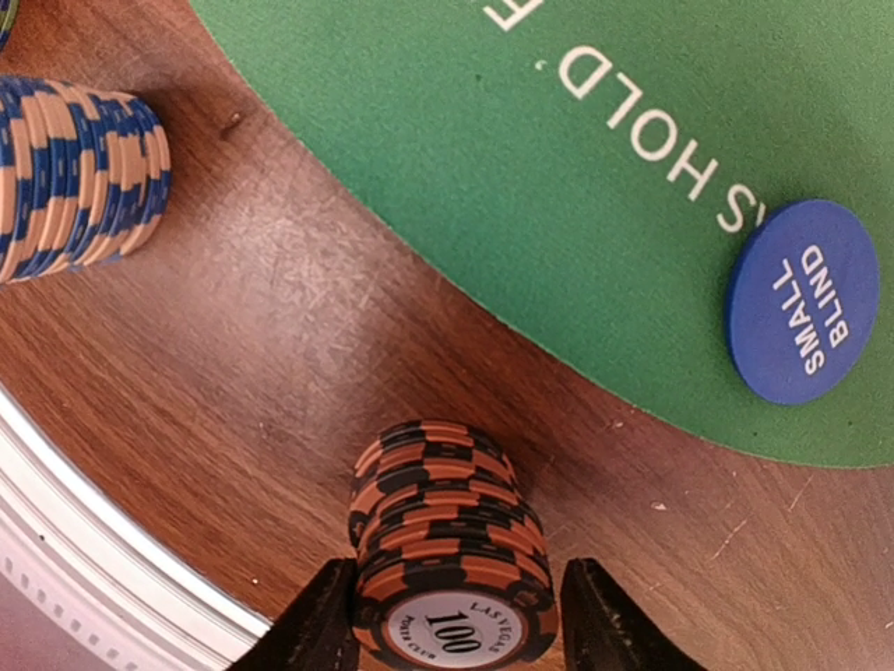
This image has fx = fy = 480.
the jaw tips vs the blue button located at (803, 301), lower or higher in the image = lower
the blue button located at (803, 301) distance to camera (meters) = 0.09
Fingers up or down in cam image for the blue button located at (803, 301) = up
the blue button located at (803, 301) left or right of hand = right
